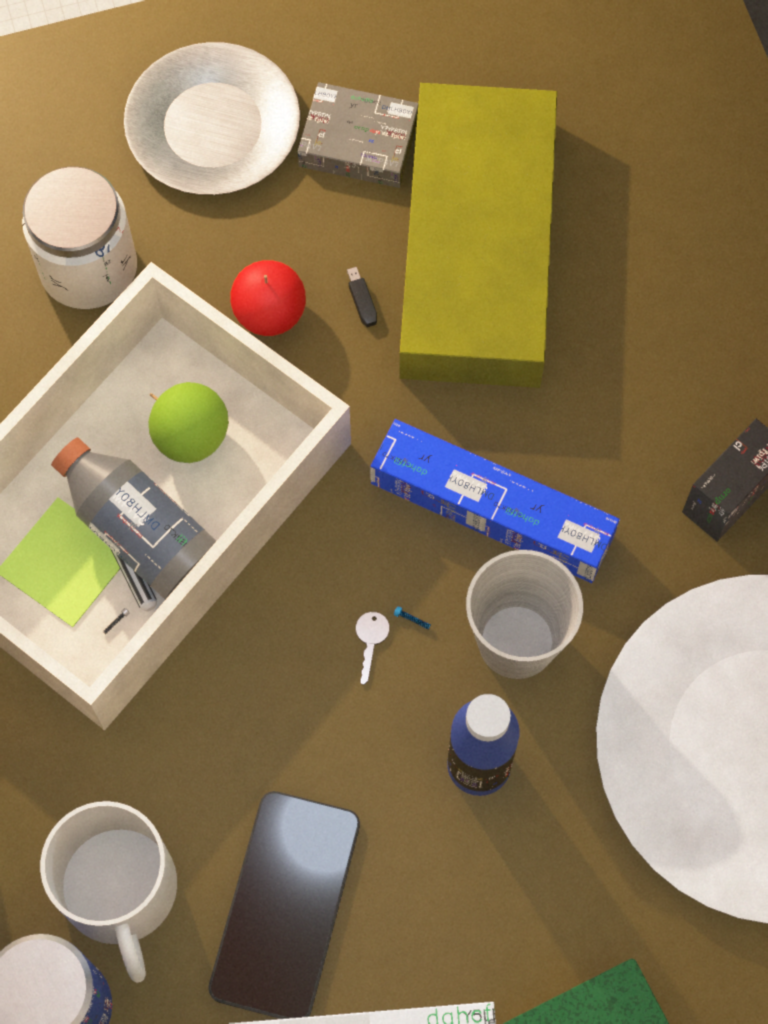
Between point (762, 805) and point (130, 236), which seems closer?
point (762, 805)

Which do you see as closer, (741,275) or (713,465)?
(713,465)

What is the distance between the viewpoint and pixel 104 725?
4.912 ft

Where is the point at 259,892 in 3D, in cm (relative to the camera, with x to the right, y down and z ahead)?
(-9.1, 27.9, 145.4)

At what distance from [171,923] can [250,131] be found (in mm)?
668

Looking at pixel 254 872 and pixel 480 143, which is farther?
pixel 480 143

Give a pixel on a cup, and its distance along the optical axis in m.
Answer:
[523, 611], 1.534 m

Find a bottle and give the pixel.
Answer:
(482, 745)

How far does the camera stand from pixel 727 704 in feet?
4.95

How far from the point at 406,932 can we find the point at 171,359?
0.50m

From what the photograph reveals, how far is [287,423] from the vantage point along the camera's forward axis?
5.221 feet

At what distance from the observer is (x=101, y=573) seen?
5.066 ft

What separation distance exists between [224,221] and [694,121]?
41.0 cm

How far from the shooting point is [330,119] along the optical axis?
5.458 ft

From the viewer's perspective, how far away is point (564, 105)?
169.8 cm

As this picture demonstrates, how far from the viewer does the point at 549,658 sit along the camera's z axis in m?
1.45

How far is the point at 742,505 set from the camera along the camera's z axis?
59.94 inches

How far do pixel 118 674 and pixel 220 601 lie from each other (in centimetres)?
12.6

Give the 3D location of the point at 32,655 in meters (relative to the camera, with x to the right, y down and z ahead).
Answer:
(-0.257, 0.105, 1.449)
